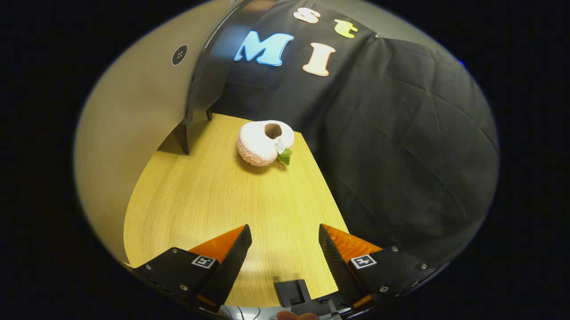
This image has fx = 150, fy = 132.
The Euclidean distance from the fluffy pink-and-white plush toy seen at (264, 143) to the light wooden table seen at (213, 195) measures 7.0 inches.
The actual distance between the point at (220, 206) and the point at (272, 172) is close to 7.0 inches.
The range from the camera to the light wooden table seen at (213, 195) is 10.0 inches.
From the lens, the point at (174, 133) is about 13.3 inches away.
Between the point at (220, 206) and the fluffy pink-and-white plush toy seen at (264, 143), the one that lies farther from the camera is the fluffy pink-and-white plush toy seen at (264, 143).
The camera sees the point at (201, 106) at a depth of 11.1 inches.
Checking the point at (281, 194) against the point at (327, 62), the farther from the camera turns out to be the point at (327, 62).
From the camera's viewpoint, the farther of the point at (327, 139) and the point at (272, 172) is the point at (327, 139).
